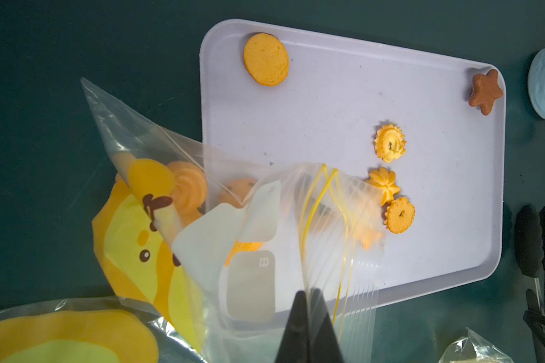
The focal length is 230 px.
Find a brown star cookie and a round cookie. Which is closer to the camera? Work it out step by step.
Brown star cookie: pixel (488, 92), depth ≈ 29.2 cm
Round cookie: pixel (266, 53), depth ≈ 20.7 cm
Compare the depths: 20.7 < 29.2
Closer to the camera: round cookie
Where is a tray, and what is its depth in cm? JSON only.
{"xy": [355, 86], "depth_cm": 24.6}
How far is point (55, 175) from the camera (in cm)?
17.0
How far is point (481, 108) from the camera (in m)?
0.30
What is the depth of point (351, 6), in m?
0.24
